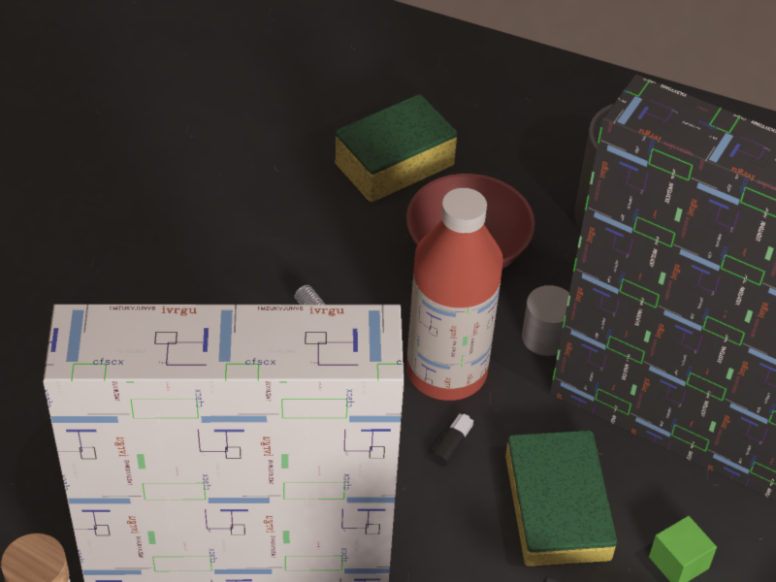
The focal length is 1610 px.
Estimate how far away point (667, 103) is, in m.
1.01
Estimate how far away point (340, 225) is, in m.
1.33
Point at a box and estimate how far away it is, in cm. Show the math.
Location: (228, 439)
Opposite edges: (56, 443), (398, 443)
Apparent size = 398 - 56 = 342 px
Actual size ~ 19.2 cm
Distance from the camera = focal length * actual size / apparent size = 1610 * 19.2 / 342 = 90.4 cm
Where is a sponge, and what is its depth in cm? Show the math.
Location: (560, 499)
Opposite edges: (549, 432), (572, 562)
Apparent size = sqrt((572 - 549)**2 + (562 - 432)**2) = 132 px
Actual size ~ 9.8 cm
Distance from the camera = focal length * actual size / apparent size = 1610 * 9.8 / 132 = 119.5 cm
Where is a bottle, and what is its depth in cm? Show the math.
Location: (454, 300)
Opposite edges: (412, 288), (496, 299)
Apparent size = sqrt((496 - 412)**2 + (299 - 288)**2) = 85 px
Actual size ~ 6.0 cm
Distance from the camera = focal length * actual size / apparent size = 1610 * 6.0 / 85 = 113.6 cm
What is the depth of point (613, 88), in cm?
144.8
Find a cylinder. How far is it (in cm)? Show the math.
Location: (544, 319)
Opposite edges: (537, 353), (550, 285)
Apparent size = sqrt((550 - 537)**2 + (353 - 285)**2) = 69 px
Actual size ~ 5.3 cm
Distance from the camera = focal length * actual size / apparent size = 1610 * 5.3 / 69 = 123.7 cm
